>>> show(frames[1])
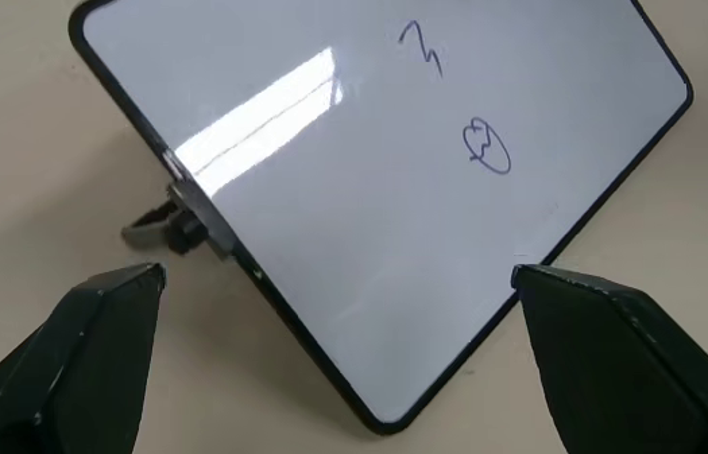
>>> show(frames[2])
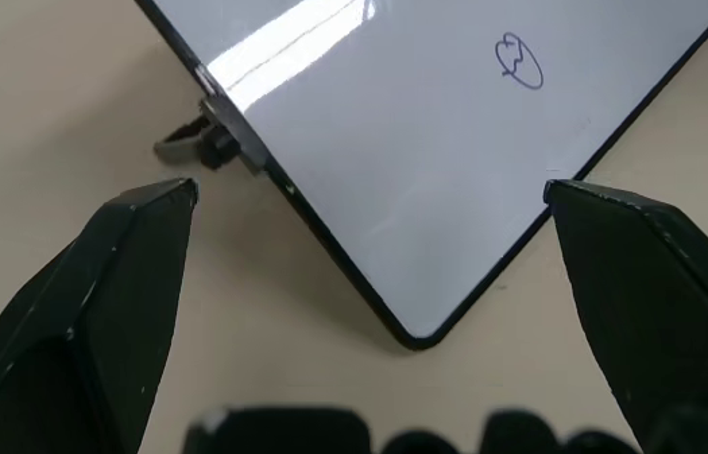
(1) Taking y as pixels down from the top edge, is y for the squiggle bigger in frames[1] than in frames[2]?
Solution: Yes
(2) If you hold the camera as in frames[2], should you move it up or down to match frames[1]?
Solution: Up
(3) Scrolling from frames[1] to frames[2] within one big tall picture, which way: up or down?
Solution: Down
